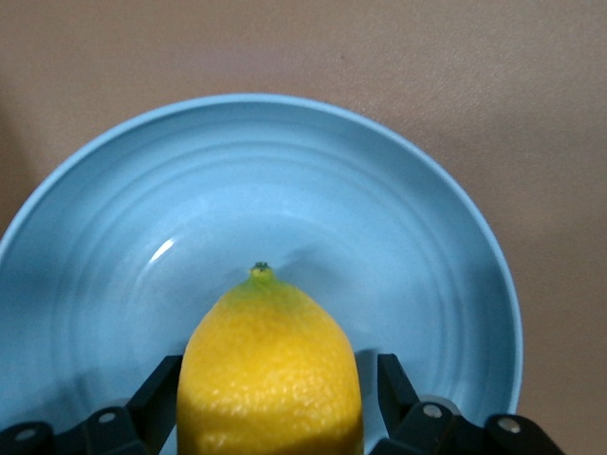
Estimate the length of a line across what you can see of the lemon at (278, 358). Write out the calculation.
Physical size ≈ 5.2 cm
Opposite edges: (183, 358), (354, 358)
Size in pixels = 354 − 183 = 171 px
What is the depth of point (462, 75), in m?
0.149
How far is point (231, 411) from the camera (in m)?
0.094
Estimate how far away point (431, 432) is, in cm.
9.8
